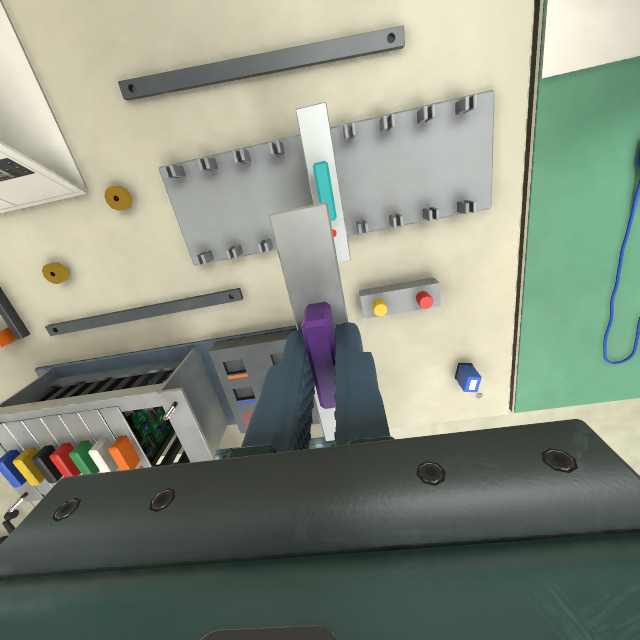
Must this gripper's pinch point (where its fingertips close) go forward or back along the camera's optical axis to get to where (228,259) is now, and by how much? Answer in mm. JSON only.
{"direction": "forward", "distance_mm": 228}

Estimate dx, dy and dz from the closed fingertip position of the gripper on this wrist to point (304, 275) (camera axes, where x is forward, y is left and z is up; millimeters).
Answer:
(-12, 10, 32)

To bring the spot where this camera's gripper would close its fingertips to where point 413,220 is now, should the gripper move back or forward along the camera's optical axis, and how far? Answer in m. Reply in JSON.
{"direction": "forward", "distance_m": 0.228}

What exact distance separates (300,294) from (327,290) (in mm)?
13

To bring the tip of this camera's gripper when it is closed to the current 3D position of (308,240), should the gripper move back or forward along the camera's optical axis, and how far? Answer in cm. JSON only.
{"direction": "back", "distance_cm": 1.9}

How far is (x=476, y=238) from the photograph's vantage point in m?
0.392

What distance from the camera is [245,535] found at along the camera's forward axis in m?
0.051

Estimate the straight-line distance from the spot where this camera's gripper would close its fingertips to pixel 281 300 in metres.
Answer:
0.292

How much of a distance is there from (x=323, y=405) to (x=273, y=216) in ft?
0.278

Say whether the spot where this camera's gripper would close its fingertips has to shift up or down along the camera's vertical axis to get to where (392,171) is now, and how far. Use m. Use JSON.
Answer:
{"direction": "up", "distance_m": 0.182}

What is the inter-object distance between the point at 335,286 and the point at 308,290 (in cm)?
1.2

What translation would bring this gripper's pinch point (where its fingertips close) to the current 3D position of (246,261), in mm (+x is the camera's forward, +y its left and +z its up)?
(263, 100, 89)

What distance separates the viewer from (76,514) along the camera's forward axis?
0.061 metres

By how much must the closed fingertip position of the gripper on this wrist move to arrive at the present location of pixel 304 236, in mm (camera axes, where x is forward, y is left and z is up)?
(-20, 9, 47)

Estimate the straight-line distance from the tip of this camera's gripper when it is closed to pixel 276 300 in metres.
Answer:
0.294

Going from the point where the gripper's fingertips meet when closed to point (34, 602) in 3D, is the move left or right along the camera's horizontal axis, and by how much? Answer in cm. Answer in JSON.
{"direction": "left", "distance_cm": 4.6}

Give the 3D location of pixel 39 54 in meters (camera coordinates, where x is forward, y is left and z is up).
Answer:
(0.331, 0.297, 0.281)

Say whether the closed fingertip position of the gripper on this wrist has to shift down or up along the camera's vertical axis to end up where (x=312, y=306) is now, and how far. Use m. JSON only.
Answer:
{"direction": "up", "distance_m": 0.018}

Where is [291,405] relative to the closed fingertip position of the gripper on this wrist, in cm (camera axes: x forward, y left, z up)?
(-5.3, 1.2, -1.5)

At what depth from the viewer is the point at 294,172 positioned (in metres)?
0.363
